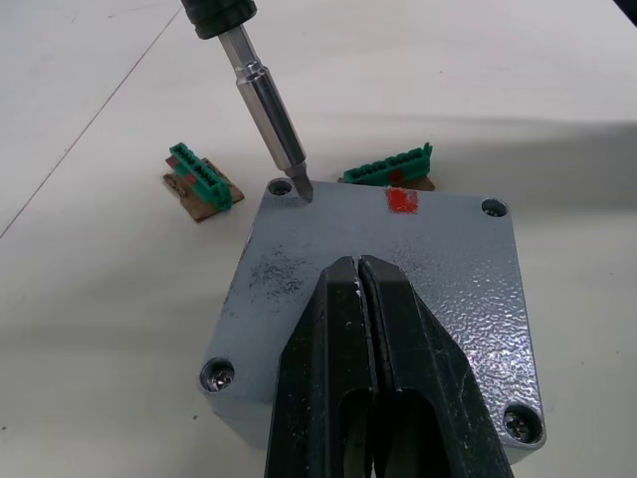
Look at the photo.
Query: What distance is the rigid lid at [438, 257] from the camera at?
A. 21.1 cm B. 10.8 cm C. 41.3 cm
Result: B. 10.8 cm
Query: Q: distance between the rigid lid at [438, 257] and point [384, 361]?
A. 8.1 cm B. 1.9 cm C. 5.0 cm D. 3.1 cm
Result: C. 5.0 cm
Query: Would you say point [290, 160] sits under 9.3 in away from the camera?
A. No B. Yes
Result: B. Yes
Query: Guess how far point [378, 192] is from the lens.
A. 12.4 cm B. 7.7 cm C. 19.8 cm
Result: A. 12.4 cm
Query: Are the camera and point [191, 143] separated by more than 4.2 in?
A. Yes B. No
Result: A. Yes
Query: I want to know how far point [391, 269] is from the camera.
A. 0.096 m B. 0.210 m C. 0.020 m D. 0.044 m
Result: A. 0.096 m
